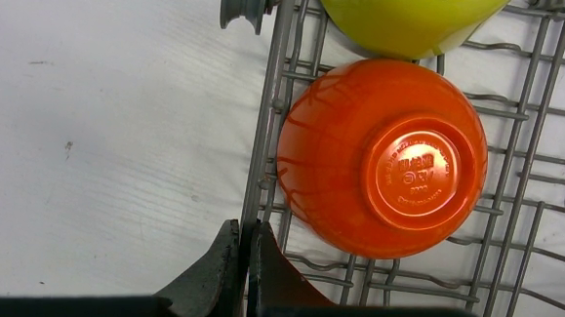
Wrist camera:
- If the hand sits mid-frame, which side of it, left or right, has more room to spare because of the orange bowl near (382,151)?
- left
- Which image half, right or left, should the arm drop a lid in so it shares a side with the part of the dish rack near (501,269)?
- right
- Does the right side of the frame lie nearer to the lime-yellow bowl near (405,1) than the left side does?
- yes
